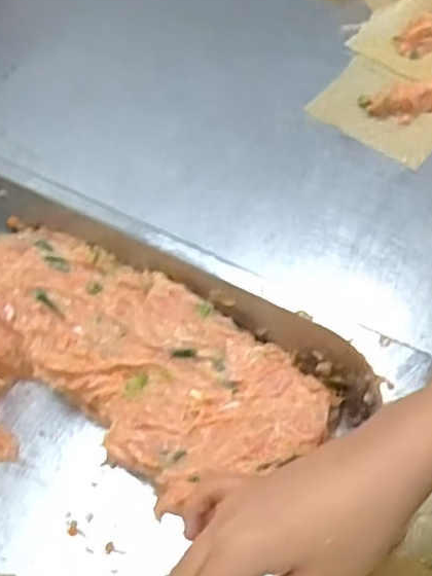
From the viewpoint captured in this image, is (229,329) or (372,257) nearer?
(229,329)

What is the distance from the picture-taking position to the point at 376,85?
0.57 m

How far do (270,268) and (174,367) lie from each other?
0.399 ft

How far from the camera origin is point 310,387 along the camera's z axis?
1.265 feet

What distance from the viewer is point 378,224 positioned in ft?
1.63

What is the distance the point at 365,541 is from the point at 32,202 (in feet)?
1.08

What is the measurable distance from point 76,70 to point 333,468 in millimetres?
485

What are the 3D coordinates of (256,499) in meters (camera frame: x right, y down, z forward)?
(0.017, 0.087, 0.257)

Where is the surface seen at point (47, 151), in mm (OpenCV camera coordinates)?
(-134, -109, 574)

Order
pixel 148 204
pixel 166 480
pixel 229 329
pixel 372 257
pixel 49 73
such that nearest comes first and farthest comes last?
pixel 166 480 < pixel 229 329 < pixel 372 257 < pixel 148 204 < pixel 49 73

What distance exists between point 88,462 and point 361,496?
8.59 inches

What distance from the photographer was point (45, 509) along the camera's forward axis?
15.79 inches

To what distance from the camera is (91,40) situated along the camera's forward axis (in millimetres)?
642

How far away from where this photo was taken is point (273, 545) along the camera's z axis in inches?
9.63

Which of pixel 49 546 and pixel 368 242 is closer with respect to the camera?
pixel 49 546

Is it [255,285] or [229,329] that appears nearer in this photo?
[229,329]

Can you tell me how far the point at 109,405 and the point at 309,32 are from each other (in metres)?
0.41

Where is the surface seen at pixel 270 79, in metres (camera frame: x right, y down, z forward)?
(0.052, -0.185, 0.603)

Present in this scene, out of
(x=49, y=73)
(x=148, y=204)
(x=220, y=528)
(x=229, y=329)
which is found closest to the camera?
(x=220, y=528)

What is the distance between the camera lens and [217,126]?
1.897ft

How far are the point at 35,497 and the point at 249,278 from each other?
207mm

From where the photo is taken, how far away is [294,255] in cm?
48.8

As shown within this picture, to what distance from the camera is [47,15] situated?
25.89 inches
